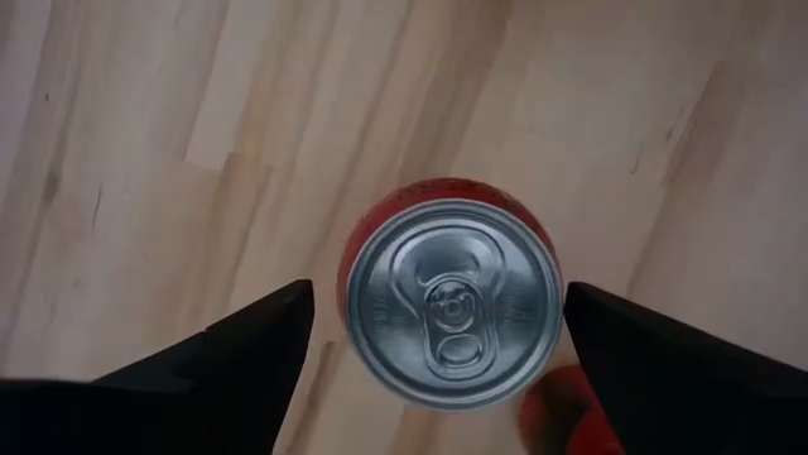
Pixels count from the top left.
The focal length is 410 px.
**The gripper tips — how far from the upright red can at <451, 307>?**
0.6 centimeters

